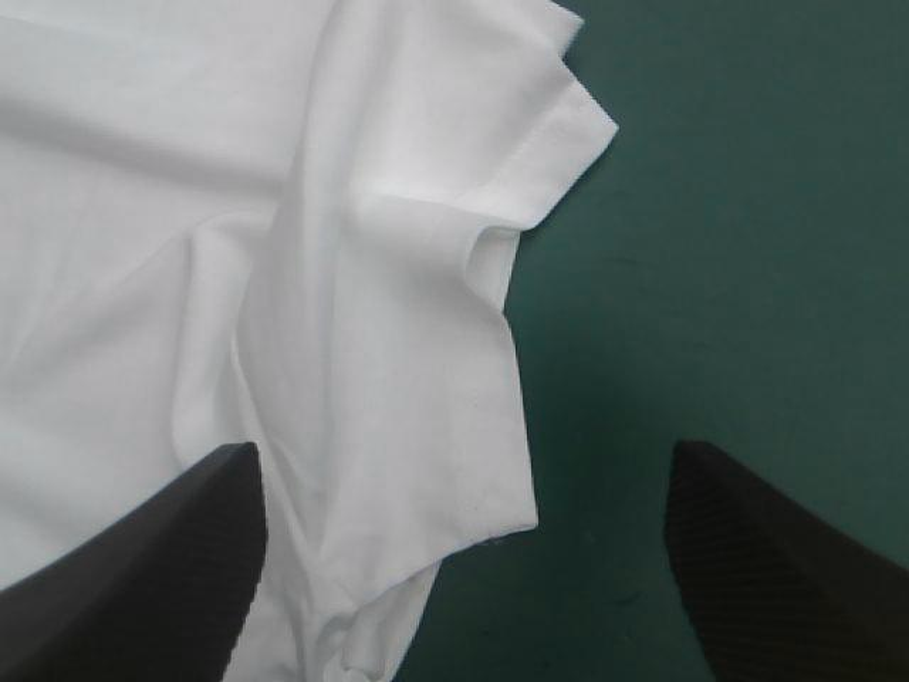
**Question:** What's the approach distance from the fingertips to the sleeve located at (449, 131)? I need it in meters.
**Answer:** ~0.131 meters

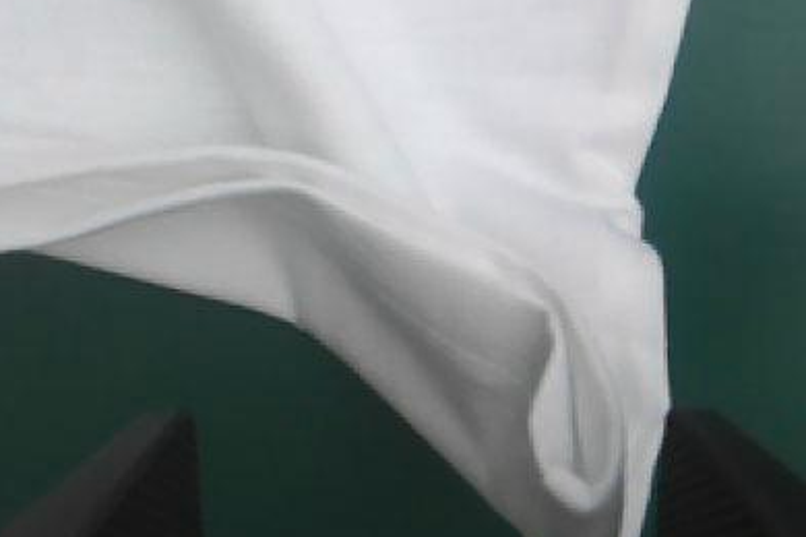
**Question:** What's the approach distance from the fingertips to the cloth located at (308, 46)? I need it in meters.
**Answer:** ~0.065 meters

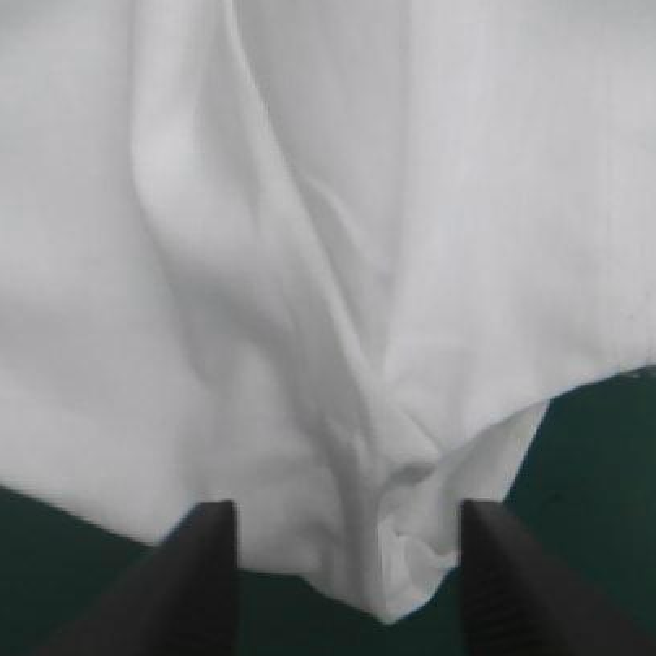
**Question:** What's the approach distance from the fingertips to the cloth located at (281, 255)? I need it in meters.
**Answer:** ~0.059 meters

